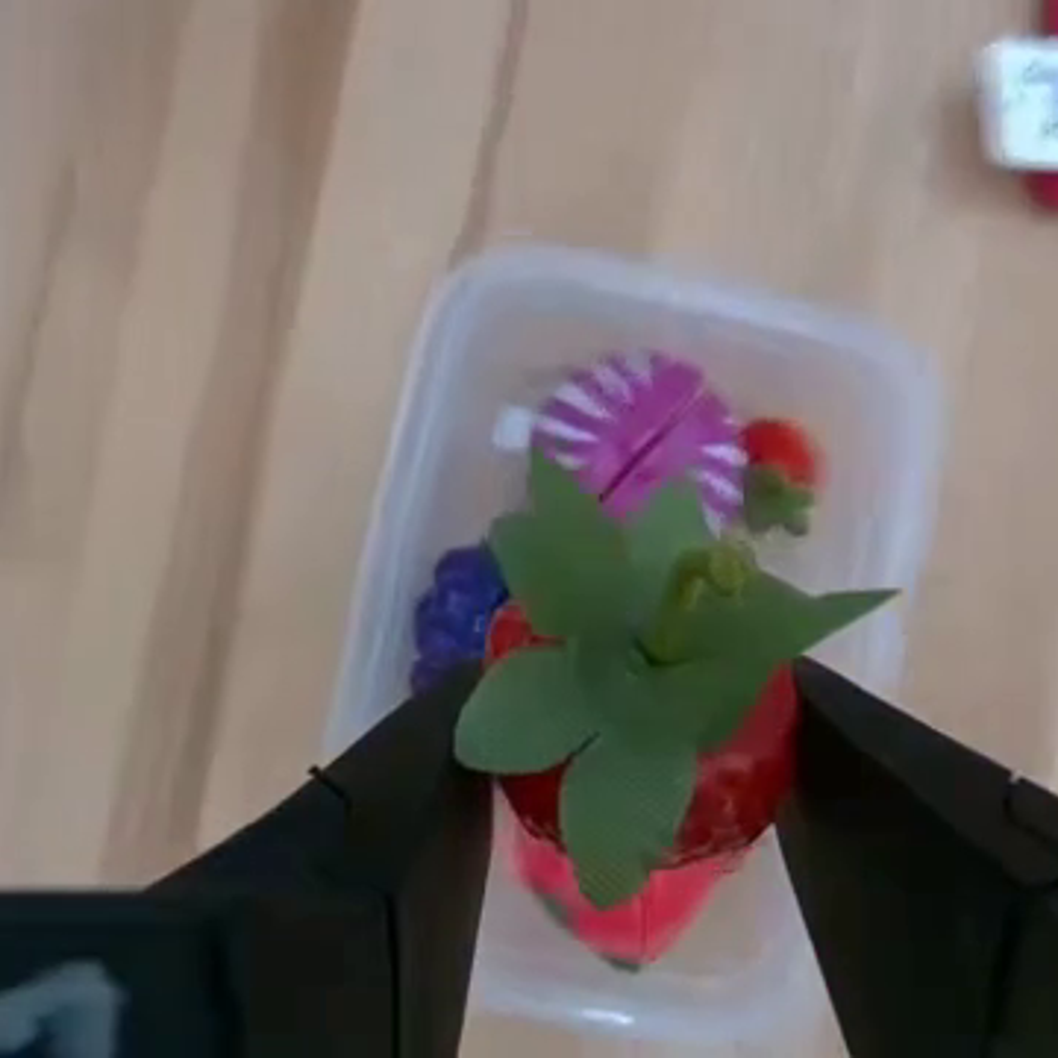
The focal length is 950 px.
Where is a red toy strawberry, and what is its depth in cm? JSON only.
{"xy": [783, 454], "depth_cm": 24.9}
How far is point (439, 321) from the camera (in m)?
0.252
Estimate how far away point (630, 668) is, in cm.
8.3
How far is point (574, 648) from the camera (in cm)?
8.4
